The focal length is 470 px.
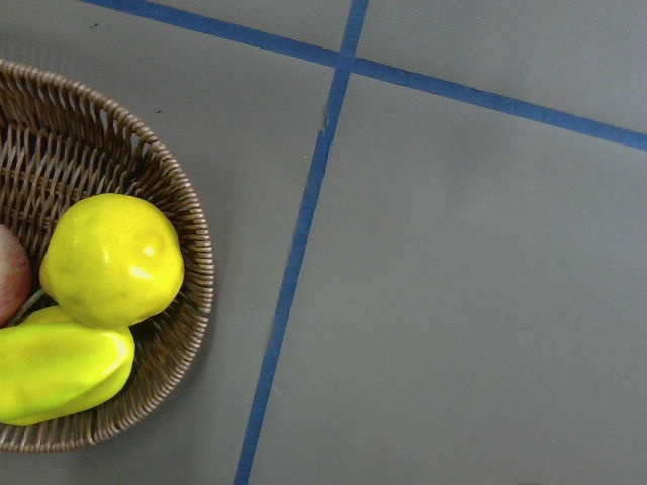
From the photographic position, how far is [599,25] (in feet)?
0.993

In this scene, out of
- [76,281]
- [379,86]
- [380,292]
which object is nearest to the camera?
[76,281]

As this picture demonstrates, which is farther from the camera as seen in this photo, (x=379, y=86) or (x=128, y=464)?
(x=128, y=464)

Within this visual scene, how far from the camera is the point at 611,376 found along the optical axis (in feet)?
1.118

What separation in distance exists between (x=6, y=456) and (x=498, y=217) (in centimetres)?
39.0

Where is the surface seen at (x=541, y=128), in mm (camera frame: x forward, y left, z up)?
(312, -145, 75)

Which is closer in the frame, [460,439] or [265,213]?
[265,213]

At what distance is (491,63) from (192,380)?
297 millimetres

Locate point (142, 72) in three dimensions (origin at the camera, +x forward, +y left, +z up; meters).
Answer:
(0.300, 0.117, 0.108)

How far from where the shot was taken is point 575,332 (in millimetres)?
335

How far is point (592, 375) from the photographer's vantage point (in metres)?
0.340

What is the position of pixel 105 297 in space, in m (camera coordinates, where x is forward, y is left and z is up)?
(0.241, 0.113, -0.029)

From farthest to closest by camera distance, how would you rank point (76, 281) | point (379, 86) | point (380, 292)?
point (380, 292) > point (379, 86) > point (76, 281)

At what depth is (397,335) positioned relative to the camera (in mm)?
331

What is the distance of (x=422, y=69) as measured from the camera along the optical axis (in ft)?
0.997

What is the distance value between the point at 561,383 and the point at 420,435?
11.0 cm

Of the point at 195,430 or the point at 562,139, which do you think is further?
the point at 195,430

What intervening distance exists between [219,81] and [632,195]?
0.289 metres

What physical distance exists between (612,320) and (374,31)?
0.261m

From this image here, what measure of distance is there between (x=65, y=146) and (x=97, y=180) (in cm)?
2.8

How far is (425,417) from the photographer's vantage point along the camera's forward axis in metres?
0.341

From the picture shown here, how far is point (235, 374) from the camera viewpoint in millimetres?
332

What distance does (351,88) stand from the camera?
305 millimetres
